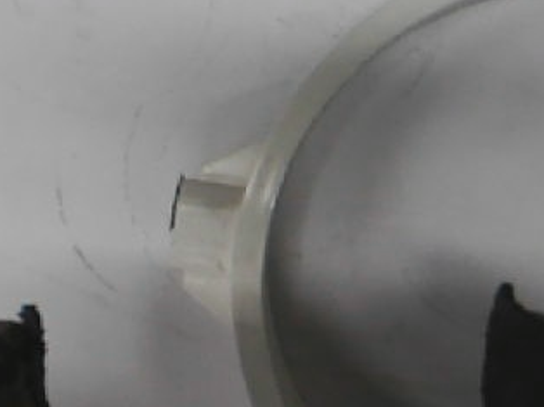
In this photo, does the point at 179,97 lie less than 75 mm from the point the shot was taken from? no
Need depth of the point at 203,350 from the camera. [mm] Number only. 172
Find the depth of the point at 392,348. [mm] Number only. 170
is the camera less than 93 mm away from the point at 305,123 no
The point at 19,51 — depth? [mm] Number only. 170
